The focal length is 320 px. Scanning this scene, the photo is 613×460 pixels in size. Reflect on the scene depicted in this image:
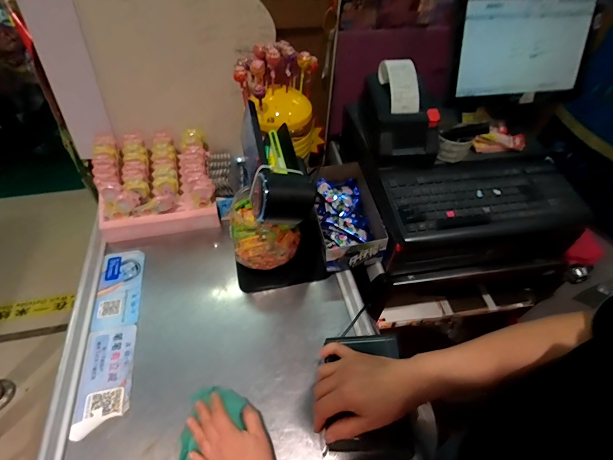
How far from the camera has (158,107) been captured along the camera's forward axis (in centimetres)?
68.0

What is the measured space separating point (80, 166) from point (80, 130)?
5.32 inches

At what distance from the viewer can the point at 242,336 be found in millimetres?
573

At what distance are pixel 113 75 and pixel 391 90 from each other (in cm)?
53.8

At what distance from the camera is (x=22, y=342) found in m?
1.35

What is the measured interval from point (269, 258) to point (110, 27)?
0.50 metres

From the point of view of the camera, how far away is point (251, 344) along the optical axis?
56.7 cm

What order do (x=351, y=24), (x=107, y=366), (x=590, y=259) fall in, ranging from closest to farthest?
(x=107, y=366), (x=590, y=259), (x=351, y=24)

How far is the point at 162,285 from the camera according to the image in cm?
62.3

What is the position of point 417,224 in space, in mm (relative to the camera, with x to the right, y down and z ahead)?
(198, -9, 571)

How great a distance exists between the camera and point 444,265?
2.129ft

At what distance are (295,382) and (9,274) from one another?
1959 mm

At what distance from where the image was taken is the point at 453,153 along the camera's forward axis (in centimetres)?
64.5

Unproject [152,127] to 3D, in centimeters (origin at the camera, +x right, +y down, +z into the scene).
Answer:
(-33.7, -22.5, 70.3)

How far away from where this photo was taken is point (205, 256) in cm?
69.3

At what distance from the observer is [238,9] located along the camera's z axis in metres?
0.59

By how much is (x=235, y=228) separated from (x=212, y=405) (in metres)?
0.28

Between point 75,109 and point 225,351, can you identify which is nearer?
point 225,351

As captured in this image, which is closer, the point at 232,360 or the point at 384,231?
the point at 232,360

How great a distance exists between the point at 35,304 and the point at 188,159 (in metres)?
1.30

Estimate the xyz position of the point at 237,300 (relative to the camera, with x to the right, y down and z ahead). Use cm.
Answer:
(-13.2, 13.5, 61.4)

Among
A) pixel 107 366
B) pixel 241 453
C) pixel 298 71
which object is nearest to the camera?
pixel 241 453
